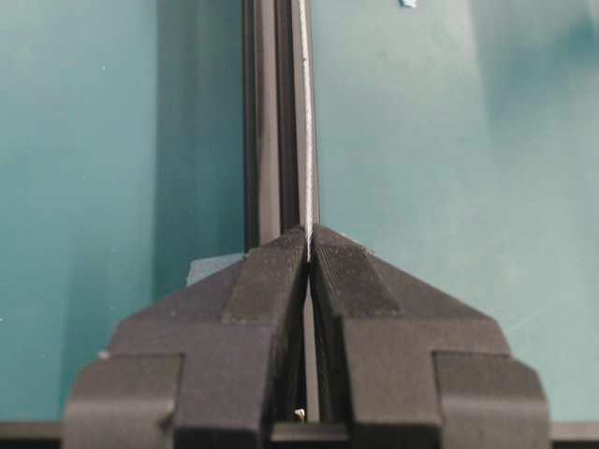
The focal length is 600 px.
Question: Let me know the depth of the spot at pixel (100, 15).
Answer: 21.7 centimetres

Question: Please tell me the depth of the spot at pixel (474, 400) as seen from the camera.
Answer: 5.9 centimetres

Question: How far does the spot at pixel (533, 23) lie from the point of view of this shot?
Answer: 27.7 centimetres

